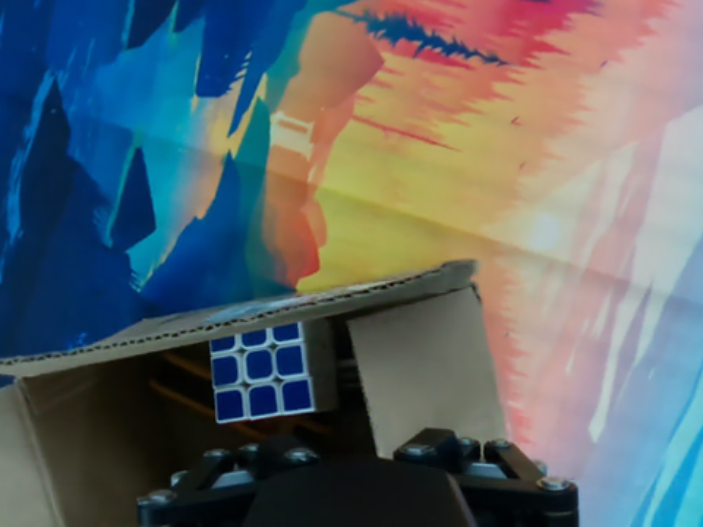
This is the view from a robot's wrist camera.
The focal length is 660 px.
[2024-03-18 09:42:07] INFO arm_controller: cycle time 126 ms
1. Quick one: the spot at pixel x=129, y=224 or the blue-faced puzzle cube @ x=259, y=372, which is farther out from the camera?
spot at pixel x=129, y=224
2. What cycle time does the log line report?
The log reports a cycle time of 126 ms.
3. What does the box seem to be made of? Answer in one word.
Cardboard
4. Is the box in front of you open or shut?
Open
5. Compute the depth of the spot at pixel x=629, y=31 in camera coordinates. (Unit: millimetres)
395
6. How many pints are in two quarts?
Four pints
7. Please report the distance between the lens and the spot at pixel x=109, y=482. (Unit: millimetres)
353
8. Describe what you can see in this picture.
A black gripper is at the bottom edge, reaching toward an open cardboard box with a blue-faced puzzle cube inside, on a brightly coloured, painted-looking surface.
